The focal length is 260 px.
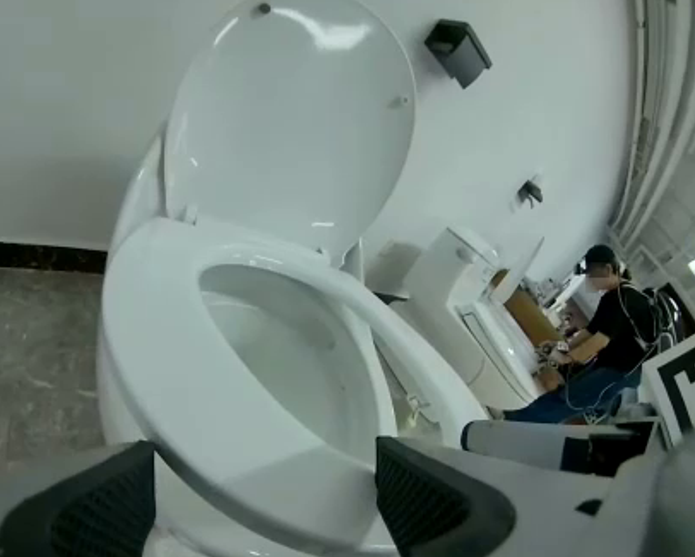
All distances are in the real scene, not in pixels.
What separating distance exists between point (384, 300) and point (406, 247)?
1.256 feet

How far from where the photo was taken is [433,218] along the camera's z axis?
4.074 feet

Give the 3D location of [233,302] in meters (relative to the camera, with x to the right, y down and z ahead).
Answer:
(-0.183, 0.037, 0.390)

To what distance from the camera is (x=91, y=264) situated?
0.51 meters

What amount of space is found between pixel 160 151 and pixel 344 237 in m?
0.32

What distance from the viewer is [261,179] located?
35.8 cm

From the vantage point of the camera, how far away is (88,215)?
1.448 ft

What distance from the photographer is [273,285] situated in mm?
386

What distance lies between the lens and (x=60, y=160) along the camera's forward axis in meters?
0.34

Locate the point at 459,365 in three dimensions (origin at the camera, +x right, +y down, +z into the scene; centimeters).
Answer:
(43.9, 31.7, 96.7)

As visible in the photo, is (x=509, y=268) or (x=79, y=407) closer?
(x=79, y=407)

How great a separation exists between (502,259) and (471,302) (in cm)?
137.7

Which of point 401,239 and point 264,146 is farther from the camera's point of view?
point 401,239

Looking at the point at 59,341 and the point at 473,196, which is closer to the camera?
the point at 59,341

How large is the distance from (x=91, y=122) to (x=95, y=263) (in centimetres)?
39.2

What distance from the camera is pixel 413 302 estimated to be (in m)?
1.14

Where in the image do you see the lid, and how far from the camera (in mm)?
(297, 122), 348 mm

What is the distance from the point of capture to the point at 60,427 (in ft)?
0.79
